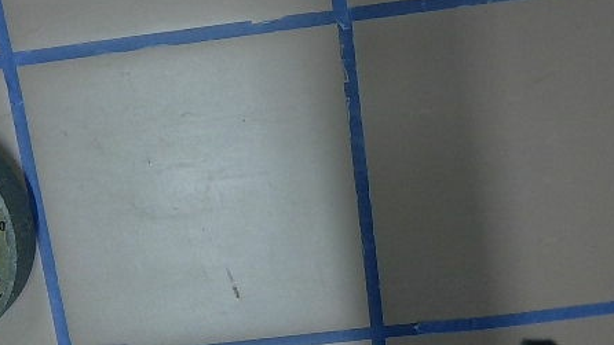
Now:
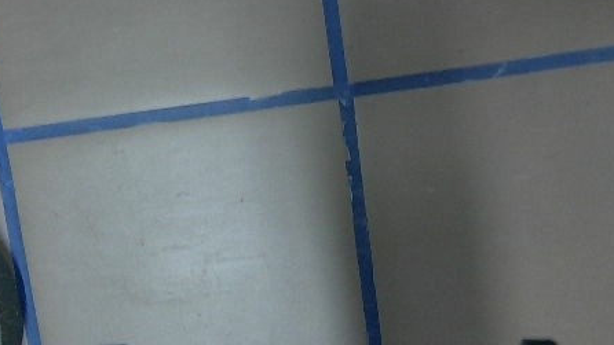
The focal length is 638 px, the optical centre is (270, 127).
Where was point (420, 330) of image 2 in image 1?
[412, 244]
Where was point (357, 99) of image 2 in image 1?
[355, 23]
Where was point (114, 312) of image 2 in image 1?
[123, 227]
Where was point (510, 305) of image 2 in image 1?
[496, 221]
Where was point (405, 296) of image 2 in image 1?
[398, 212]
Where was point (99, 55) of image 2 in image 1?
out of view
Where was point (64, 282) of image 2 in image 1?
[74, 198]
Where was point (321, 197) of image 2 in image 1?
[320, 118]
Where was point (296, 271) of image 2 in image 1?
[295, 188]
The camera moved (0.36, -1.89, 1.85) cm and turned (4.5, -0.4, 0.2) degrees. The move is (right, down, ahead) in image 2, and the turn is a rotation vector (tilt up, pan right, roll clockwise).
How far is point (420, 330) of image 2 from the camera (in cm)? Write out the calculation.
In image 1: (412, 244)
Lens distortion: small
Corrected for the turn = (412, 244) rotated by (-4.5, 0.4, -0.2) degrees = (420, 296)
Shift in y = 296 − 330 = -34 px
Pixels from centre = 296 − 127 = 169 px
Depth = (focal length × move down − pixels from centre × move ahead) / shift = (638 × (-1.89) − 169 × 1.85) / (-34) = (-1205.82 − 312.65) / (-34) = -1518.47 / (-34) = 44.7 cm
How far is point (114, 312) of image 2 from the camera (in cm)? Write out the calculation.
In image 1: (123, 227)
Lens distortion: small
Corrected for the turn = (123, 227) rotated by (-4.5, 0.4, -0.2) degrees = (126, 279)
Shift in y = 279 − 312 = -33 px
Pixels from centre = 279 − 127 = 152 px
Depth = (focal length × move down − pixels from centre × move ahead) / shift = (638 × (-1.89) − 152 × 1.85) / (-33) = (-1205.82 − 281.2) / (-33) = -1487.02 / (-33) = 45.1 cm
